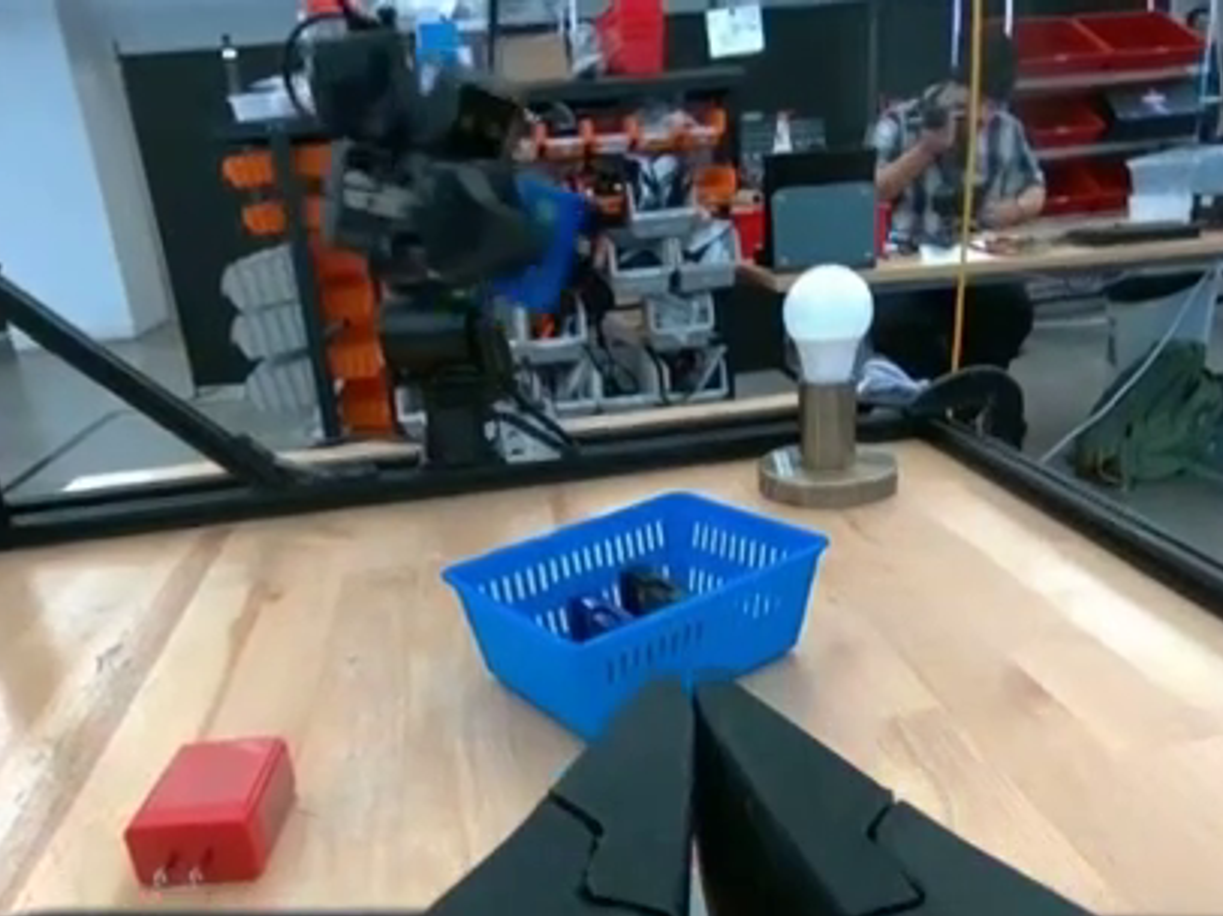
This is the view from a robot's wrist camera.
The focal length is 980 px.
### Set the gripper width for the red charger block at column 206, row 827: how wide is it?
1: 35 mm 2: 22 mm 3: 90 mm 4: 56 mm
4

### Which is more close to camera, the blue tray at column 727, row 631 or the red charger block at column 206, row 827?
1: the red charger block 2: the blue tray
1

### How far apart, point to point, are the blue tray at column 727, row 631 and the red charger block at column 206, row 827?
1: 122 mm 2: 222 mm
2

